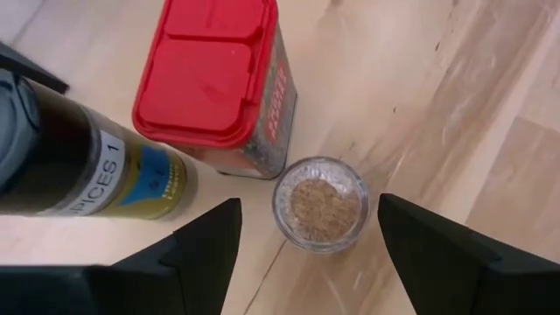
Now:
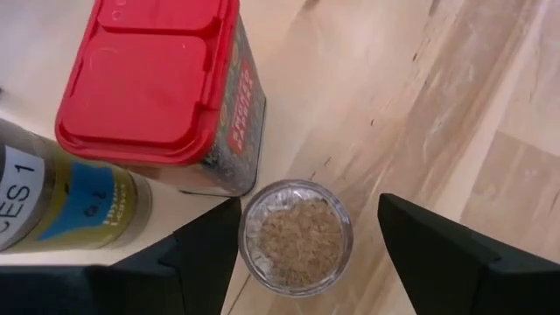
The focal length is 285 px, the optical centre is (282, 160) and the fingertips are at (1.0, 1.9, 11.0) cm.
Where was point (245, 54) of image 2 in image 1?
[281, 55]
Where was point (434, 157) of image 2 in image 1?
[453, 142]
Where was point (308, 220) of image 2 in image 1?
[331, 190]
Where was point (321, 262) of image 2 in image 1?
[340, 223]
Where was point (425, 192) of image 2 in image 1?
[445, 172]
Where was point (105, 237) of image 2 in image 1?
[163, 208]
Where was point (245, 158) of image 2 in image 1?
[277, 145]
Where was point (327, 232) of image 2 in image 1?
[347, 200]
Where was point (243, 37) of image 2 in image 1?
[280, 40]
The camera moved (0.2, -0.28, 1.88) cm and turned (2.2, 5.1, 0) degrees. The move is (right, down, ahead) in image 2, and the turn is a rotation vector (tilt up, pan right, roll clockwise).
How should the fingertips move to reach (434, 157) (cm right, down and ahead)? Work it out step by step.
Same point in image 1: (453, 142)
Lens distortion: small
Corrected for the turn = (453, 142) rotated by (-2.2, -5.1, 0) degrees = (420, 154)
Shift in x = 420 − 434 = -14 px
Pixels from centre = 420 − 282 = 138 px
Depth = (focal length × move right − pixels from centre × move ahead) ÷ shift = (285 × 0.2 − 138 × 1.88) ÷ (-14) = (57 − 259.44) ÷ (-14) = -202.44 ÷ (-14) = 14.5 cm
Right of the camera = (x − centre x) × depth ÷ focal length = (434 − 282) × 14.5 ÷ 285 = 7.7 cm
Down from the camera = (y − centre y) × depth ÷ focal length = (157 − 160) × 14.5 ÷ 285 = -0.2 cm
From the fingertips = (right, down, depth) − fingertips = (7.7, -0.2, 14.5) − (1.0, 1.9, 11.0) = (6.7, -2.1, 3.5) cm
Between the fingers? no
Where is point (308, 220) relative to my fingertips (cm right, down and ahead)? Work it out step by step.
Same point in image 1: (331, 190)
Lens distortion: small, but the shift is too small to rely on once the turn is undone
Depth ≈ 10.0 cm
Right of the camera = (x − centre x) × depth ÷ focal length = (308 − 282) × 10.0 ÷ 285 = 0.9 cm
Down from the camera = (y − centre y) × depth ÷ focal length = (220 − 160) × 10.0 ÷ 285 = 2.1 cm
From the fingertips = (right, down, depth) − fingertips = (0.9, 2.1, 10.0) − (1.0, 1.9, 11.0) = (-0.1, 0.2, -1.0) cm
Between the fingers? yes
